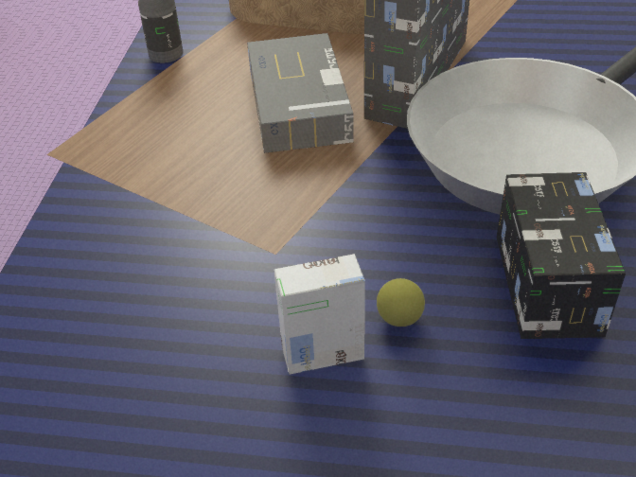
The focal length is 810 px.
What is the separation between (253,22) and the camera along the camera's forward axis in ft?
3.495

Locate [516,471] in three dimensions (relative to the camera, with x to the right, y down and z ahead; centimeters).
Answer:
(14.0, 16.5, 57.5)

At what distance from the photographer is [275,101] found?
33.84 inches

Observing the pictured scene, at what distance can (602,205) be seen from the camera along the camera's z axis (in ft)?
2.549

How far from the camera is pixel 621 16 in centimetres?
104.0

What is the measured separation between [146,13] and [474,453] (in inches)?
25.54

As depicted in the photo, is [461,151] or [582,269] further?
[461,151]

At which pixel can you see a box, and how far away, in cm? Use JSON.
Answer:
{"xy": [557, 256], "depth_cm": 62.3}

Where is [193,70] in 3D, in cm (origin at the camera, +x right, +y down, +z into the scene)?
(-15.3, -20.6, 98.5)

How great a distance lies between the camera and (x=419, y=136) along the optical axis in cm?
82.4

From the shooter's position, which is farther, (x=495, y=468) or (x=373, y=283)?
(x=373, y=283)

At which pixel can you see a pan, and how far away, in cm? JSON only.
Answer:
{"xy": [538, 120], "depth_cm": 87.5}

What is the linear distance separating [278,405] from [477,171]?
33.5cm

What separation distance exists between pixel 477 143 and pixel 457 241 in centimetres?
15.0

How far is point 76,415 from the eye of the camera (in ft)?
2.037

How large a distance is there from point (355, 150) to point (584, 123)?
24.7cm

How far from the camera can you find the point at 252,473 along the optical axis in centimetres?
58.0

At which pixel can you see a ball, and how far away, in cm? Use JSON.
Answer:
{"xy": [400, 302], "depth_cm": 64.9}

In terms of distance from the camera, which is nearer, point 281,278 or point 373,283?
point 281,278

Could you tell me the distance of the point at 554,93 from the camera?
2.913 feet
